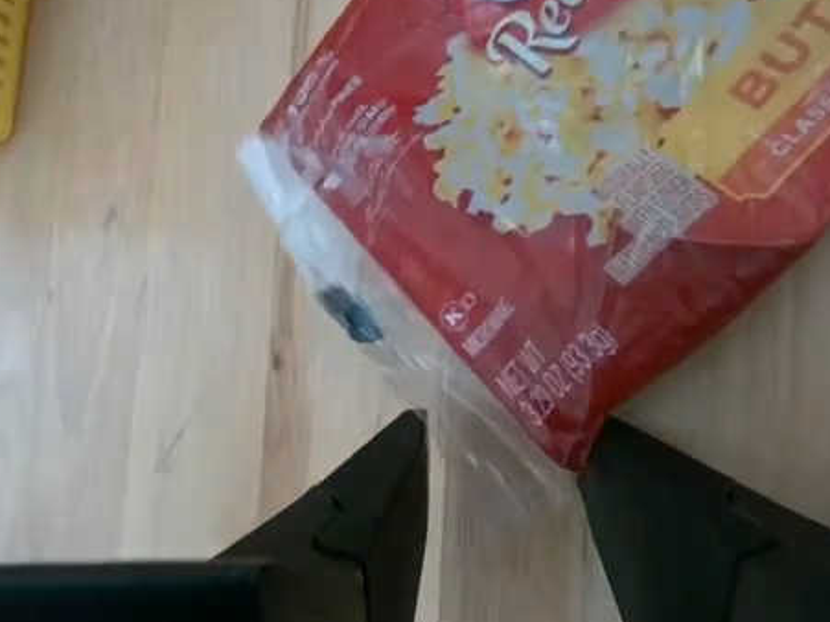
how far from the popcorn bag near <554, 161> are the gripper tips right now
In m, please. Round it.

My estimate: 0.05 m.

